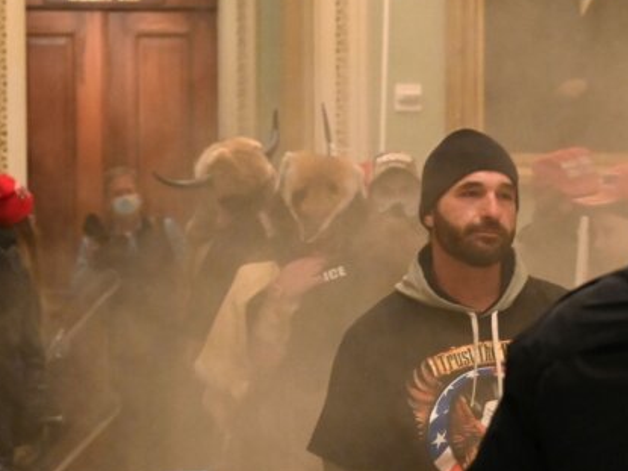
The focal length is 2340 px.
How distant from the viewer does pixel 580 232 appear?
8.46 meters

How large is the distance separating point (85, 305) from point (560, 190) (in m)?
4.19

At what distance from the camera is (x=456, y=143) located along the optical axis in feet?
15.0

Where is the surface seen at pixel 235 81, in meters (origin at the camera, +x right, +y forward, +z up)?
(-0.55, 16.40, 1.08)

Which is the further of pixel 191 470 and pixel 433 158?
pixel 191 470

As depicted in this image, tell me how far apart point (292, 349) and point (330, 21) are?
18.9ft

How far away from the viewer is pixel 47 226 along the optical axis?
644 inches

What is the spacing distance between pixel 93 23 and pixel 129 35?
0.28 metres

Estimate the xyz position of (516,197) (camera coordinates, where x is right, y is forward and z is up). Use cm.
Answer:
(38, 441, 7)

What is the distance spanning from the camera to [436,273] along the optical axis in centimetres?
432

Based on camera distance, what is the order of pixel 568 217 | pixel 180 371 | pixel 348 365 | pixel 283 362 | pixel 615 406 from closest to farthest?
pixel 615 406
pixel 348 365
pixel 283 362
pixel 568 217
pixel 180 371

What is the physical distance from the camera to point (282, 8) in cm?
1534

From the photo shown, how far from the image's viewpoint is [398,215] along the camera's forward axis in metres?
6.70

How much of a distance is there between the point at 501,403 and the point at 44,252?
44.4 ft

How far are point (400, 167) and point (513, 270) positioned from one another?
3.23 meters

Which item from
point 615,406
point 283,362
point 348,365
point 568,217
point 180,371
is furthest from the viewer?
point 180,371

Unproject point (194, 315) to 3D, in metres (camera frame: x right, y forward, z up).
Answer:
(-0.45, 8.87, -0.30)

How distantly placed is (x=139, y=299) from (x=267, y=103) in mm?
4979

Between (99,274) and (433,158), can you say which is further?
(99,274)

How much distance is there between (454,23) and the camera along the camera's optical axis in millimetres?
11621

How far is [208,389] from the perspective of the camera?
24.3 feet

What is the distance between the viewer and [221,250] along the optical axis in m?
8.24

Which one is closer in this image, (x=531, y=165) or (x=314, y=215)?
(x=314, y=215)
